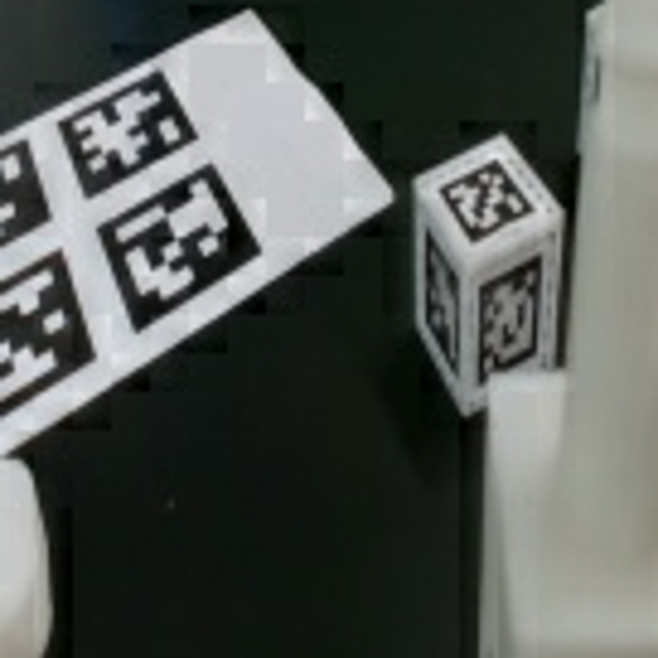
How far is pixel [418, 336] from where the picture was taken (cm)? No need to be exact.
24 centimetres
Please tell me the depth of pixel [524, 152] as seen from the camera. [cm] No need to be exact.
29 centimetres
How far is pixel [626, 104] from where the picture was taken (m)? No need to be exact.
0.08 metres
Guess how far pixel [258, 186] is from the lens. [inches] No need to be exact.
11 inches
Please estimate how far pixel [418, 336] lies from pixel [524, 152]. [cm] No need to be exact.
8 centimetres
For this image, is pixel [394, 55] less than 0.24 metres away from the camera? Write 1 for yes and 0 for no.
0
